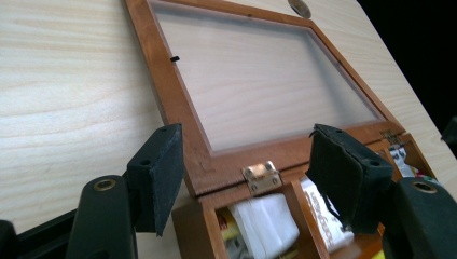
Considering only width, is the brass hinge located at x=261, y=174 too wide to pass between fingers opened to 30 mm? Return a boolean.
false

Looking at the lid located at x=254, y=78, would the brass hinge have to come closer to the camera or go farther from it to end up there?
farther

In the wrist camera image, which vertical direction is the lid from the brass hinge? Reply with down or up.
up

